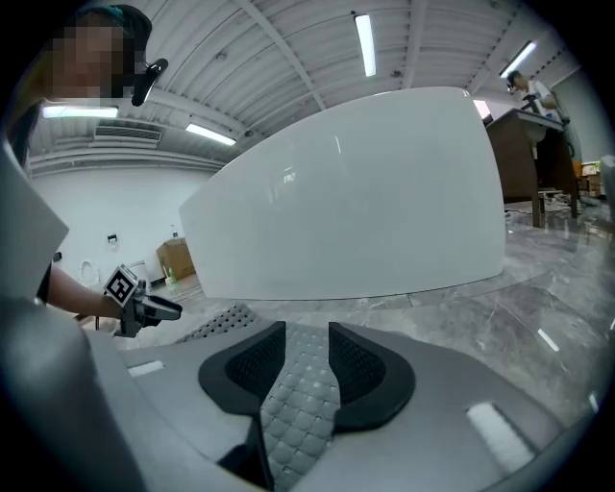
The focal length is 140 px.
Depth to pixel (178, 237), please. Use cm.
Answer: ~197.0 cm
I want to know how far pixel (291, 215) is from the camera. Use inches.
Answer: ~16.1 in
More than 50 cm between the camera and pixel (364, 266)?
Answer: no
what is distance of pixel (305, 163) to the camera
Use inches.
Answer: ~14.2 in
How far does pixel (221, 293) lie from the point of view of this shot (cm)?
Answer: ~64.3 cm
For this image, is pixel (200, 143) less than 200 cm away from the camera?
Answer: no
